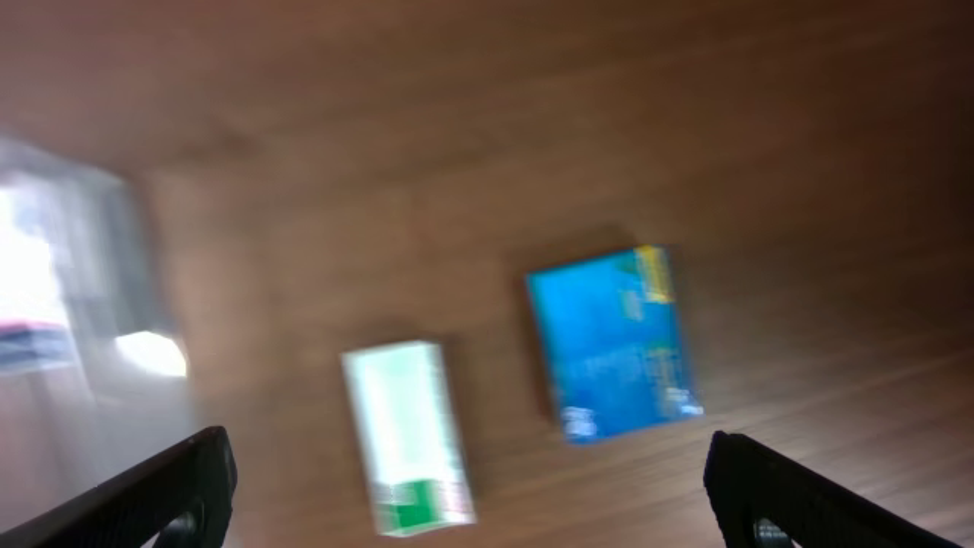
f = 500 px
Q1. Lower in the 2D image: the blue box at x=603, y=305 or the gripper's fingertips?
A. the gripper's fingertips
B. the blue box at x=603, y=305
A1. A.

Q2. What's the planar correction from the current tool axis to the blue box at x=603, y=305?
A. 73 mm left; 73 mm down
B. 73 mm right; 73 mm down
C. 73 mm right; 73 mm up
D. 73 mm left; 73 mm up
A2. B.

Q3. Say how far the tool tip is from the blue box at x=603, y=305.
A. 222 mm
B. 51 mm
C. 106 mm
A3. A.

